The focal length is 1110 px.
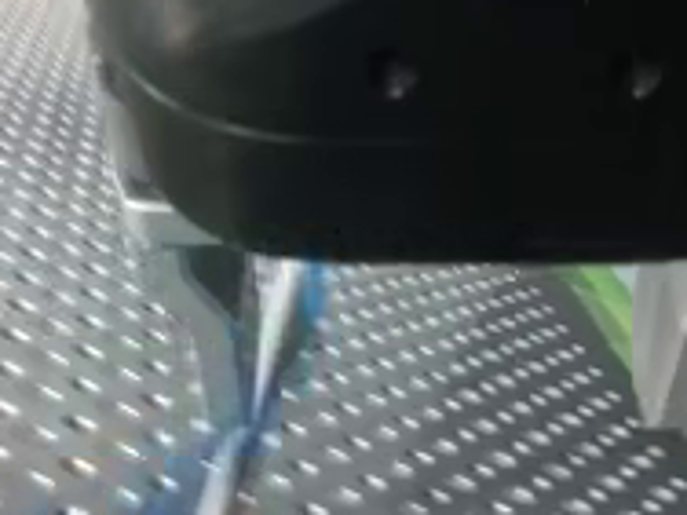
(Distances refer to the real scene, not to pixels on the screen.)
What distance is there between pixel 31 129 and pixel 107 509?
0.888 ft

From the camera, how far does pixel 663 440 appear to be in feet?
1.327

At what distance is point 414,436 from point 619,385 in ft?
0.444

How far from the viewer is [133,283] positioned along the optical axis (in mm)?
376

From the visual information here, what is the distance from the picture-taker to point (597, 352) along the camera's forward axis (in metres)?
0.469

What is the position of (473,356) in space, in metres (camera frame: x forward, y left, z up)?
(0.418, -0.049, -0.037)

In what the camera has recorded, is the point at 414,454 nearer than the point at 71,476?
No

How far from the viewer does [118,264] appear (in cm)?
38.6

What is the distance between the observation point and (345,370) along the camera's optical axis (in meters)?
0.366

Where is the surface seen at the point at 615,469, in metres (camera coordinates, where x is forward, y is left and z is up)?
(0.366, -0.091, -0.071)

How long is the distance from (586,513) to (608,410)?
3.39 inches

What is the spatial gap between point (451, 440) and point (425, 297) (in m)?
0.122

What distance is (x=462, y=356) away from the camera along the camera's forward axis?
41.4 cm

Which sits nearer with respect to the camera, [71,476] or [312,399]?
[71,476]

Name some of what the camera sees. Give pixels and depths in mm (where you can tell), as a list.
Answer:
- blue cable (312, 297)
- thin metal post (210, 513): 238 mm

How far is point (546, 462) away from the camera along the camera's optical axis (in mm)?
354

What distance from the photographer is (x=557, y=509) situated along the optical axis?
32.6 centimetres
